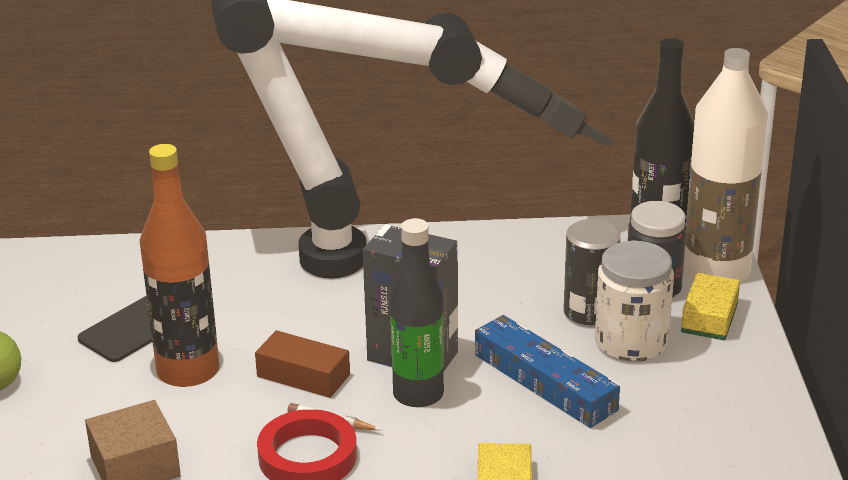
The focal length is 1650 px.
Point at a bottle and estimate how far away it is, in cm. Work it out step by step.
Position in the image: (664, 136)
Endpoints: (658, 200), (672, 38)
Apparent size = sqrt((672 - 658)**2 + (200 - 38)**2) = 163 px
Actual size ~ 21.2 cm
Distance = focal length * actual size / apparent size = 1650 * 21.2 / 163 = 214.6 cm
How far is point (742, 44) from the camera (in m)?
4.115
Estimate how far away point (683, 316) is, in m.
2.024
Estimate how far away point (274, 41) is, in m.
1.985
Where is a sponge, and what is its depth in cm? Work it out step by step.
Position in the image: (710, 306)
Endpoints: (686, 301), (735, 310)
Apparent size = sqrt((735 - 686)**2 + (310 - 301)**2) = 50 px
Actual size ~ 6.0 cm
Distance = focal length * actual size / apparent size = 1650 * 6.0 / 50 = 198.0 cm
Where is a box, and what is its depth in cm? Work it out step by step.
Position in the image: (547, 371)
Endpoints: (478, 328), (615, 412)
Apparent size = sqrt((615 - 478)**2 + (412 - 328)**2) = 161 px
Actual size ~ 19.8 cm
Distance = focal length * actual size / apparent size = 1650 * 19.8 / 161 = 202.9 cm
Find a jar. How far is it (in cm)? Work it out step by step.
Position in the image: (634, 301)
Endpoints: (630, 361), (637, 241)
Apparent size = sqrt((637 - 630)**2 + (361 - 241)**2) = 120 px
Actual size ~ 14.4 cm
Distance = focal length * actual size / apparent size = 1650 * 14.4 / 120 = 198.0 cm
